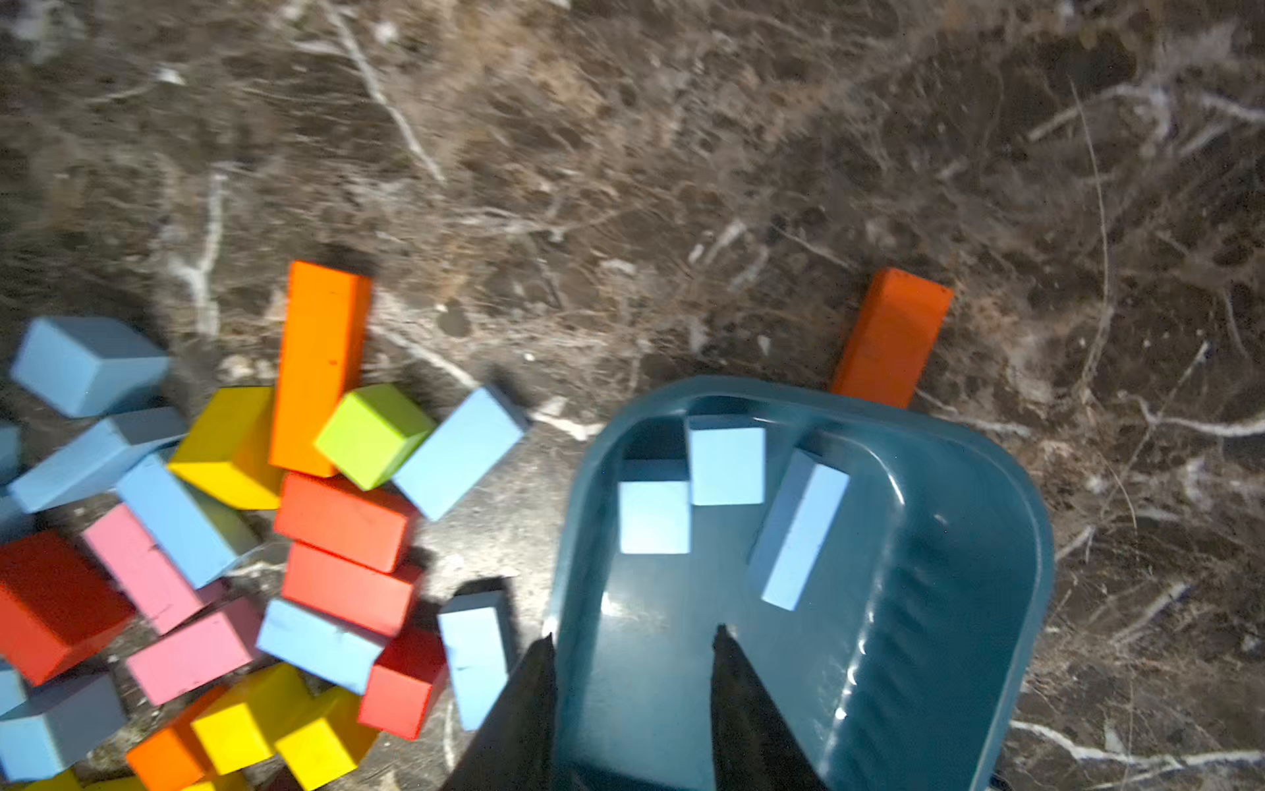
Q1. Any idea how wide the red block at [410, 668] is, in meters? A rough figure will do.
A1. The red block at [410, 668] measures 0.03m across.

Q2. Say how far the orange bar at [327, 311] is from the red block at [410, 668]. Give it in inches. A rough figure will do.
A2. In the real scene, the orange bar at [327, 311] and the red block at [410, 668] are separated by 6in, point to point.

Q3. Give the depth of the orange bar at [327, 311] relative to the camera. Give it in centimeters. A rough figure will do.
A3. From the lens, the orange bar at [327, 311] is about 20cm away.

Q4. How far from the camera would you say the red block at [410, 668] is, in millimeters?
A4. From the lens, the red block at [410, 668] is about 210mm away.

